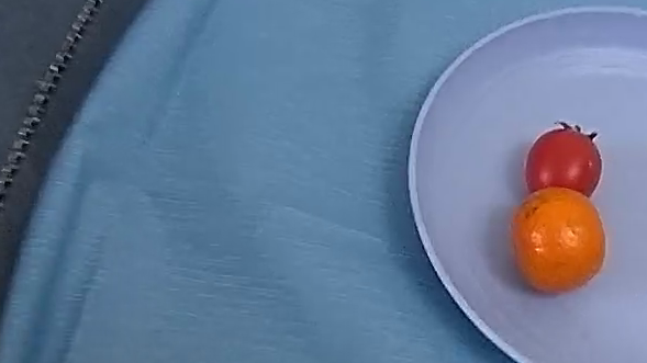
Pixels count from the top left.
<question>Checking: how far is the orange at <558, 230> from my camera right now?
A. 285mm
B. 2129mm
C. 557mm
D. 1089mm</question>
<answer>A.</answer>
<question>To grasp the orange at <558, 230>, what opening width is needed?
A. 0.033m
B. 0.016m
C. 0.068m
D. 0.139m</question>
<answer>A.</answer>
